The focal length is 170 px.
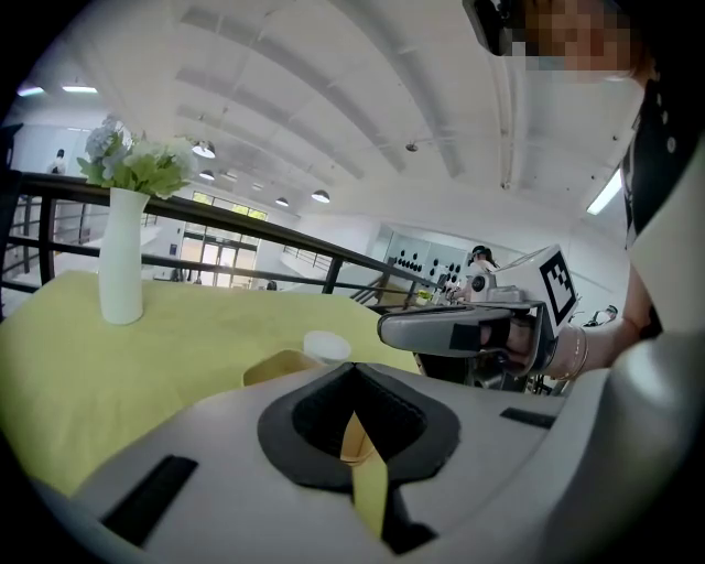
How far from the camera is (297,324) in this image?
0.453 meters

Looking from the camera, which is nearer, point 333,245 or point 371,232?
point 333,245

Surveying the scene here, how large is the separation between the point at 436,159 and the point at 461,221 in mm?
1435

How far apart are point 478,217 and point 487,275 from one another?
384.3 centimetres

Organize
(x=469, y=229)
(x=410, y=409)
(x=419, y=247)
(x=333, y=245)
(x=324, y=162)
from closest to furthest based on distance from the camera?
(x=410, y=409) < (x=333, y=245) < (x=469, y=229) < (x=324, y=162) < (x=419, y=247)

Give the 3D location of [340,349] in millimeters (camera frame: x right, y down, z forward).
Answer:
(-27, 144, 328)

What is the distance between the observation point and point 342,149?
347.5cm

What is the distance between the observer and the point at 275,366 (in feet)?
0.711

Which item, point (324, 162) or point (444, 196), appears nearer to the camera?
point (444, 196)

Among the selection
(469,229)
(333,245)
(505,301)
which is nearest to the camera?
(505,301)

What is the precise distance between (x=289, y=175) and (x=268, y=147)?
123.4 centimetres

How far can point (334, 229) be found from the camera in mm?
5436

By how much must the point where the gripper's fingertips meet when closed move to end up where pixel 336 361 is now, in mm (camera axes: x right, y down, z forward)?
(-40, 97, 177)

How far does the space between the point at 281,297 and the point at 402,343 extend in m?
0.565

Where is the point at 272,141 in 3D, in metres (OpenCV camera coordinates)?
(-2.094, -3.593, 3.280)

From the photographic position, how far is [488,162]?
2167 millimetres

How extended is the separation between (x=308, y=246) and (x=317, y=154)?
4.380 m

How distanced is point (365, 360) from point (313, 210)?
20.127 ft

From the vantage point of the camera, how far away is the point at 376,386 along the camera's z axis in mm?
81

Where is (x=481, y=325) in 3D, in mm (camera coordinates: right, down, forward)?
(97, 34, 106)

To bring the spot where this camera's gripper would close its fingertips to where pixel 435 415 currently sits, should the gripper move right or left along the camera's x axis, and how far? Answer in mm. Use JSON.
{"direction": "right", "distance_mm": 22}

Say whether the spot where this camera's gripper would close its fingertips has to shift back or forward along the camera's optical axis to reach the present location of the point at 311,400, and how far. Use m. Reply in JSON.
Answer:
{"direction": "back", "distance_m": 0.043}

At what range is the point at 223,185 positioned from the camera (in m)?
4.196

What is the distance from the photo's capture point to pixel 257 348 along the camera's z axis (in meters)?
0.292

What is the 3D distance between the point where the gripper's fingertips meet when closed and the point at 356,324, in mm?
504

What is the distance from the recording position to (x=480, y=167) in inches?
94.69

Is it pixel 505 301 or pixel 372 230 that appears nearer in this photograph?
pixel 505 301
